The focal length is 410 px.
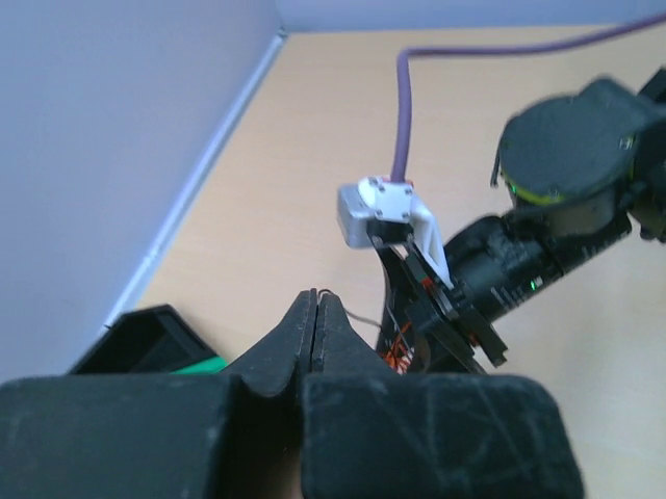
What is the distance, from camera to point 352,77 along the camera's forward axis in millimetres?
709

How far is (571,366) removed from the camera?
41.2cm

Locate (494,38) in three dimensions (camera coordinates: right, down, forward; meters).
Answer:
(0.259, -0.353, 0.659)

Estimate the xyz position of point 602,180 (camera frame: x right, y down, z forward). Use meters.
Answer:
(0.121, -0.034, 0.183)

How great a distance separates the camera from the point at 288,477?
7.0cm

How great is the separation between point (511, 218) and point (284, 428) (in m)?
0.218

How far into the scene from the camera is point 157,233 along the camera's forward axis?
0.661 meters

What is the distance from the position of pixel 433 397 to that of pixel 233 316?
542mm

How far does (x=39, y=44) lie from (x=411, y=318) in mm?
514

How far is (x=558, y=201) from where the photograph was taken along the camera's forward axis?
19.1 centimetres

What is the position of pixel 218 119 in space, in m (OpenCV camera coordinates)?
(-0.213, -0.246, 0.732)

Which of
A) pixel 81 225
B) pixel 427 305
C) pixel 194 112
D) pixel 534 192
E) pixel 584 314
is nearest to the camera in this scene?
pixel 534 192

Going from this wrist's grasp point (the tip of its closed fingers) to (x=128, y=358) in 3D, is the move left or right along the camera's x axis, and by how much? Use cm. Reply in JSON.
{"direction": "left", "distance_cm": 26.9}

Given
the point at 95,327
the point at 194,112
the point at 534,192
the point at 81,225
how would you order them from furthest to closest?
the point at 194,112, the point at 95,327, the point at 81,225, the point at 534,192

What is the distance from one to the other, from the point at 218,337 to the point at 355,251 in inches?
8.52

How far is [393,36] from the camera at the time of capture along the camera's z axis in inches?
28.69

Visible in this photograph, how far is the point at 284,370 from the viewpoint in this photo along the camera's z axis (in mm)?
79

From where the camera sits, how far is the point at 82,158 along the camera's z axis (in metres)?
0.525

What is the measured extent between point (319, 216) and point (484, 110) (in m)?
0.288

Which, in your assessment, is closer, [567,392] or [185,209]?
[567,392]

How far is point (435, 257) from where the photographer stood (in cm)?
24.9

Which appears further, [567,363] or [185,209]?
[185,209]

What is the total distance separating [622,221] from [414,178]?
13.64 inches

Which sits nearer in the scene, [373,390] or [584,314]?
[373,390]

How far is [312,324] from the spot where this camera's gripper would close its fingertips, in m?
0.040

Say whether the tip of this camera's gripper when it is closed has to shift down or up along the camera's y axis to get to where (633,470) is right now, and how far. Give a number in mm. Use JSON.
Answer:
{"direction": "down", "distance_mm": 177}

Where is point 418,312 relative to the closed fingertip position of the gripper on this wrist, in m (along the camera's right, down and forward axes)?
(0.057, 0.019, 0.103)
